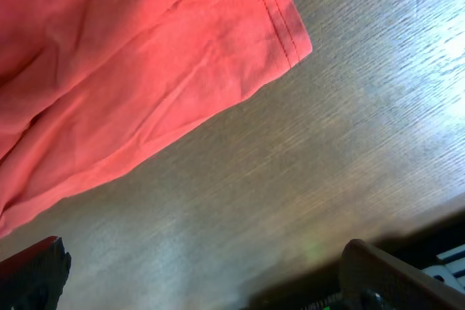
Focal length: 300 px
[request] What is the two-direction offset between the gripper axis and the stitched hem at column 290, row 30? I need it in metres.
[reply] Right by 0.050 metres, then up by 0.061 metres
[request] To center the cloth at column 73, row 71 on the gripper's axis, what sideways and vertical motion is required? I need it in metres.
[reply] Left by 0.079 metres, then up by 0.038 metres
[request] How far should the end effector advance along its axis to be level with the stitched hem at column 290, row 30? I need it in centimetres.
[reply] 11.3 centimetres
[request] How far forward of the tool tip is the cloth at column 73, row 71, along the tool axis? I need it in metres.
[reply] 0.107 metres
